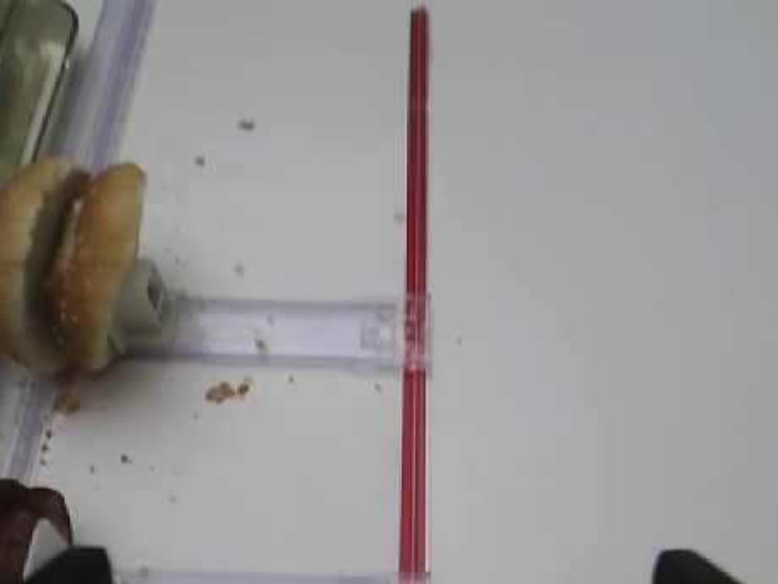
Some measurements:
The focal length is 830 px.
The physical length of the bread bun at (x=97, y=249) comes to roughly 76 millimeters.
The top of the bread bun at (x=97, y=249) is 83 millimeters above the work surface.
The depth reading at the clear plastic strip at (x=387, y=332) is 383 millimeters.
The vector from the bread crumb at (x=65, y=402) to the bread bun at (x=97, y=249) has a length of 88 millimeters.
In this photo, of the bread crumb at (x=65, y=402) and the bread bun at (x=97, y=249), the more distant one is the bread crumb.
